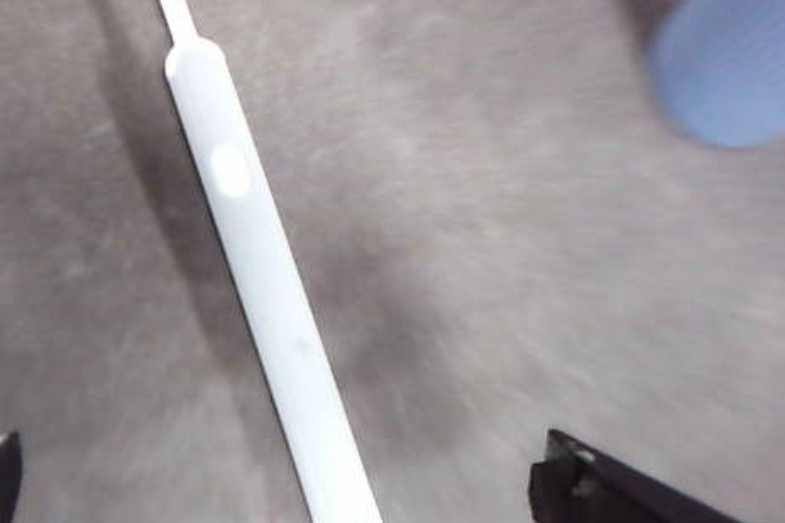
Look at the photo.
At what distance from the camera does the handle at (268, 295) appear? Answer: 224 mm
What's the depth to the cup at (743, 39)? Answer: 237 mm
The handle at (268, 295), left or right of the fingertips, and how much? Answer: 4 mm left
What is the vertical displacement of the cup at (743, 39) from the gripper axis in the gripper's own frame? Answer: 65 mm up
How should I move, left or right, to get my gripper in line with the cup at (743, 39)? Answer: right
